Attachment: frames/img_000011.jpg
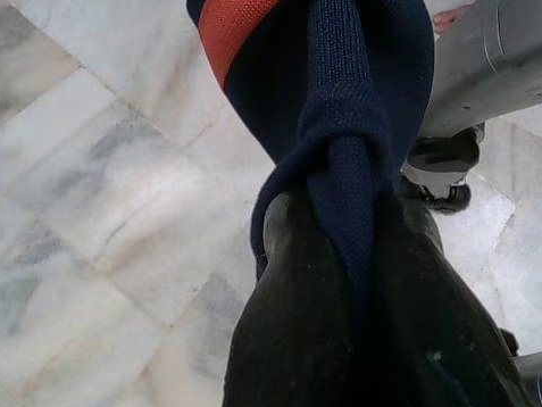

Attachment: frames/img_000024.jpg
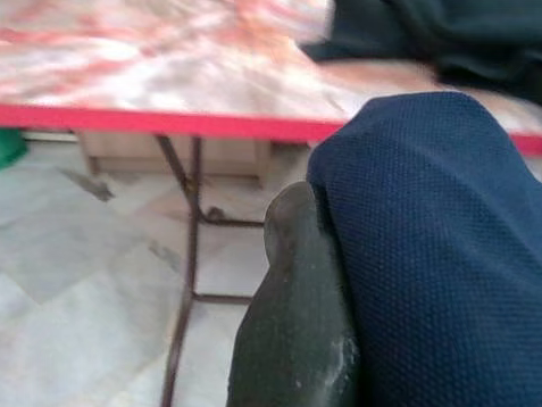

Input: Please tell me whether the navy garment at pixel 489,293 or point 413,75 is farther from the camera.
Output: point 413,75
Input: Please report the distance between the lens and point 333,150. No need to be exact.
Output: approximately 9 cm
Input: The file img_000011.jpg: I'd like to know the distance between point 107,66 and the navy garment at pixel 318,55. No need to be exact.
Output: approximately 99 cm
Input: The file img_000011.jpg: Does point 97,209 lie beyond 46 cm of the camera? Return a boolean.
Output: true
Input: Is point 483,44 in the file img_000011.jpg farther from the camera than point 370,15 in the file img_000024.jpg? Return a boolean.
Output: false
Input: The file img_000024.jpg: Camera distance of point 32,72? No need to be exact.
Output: approximately 39 cm
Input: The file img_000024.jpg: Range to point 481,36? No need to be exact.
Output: approximately 30 cm
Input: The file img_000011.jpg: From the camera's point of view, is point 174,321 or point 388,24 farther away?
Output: point 174,321
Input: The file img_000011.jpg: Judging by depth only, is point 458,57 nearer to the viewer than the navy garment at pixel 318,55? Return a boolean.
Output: false
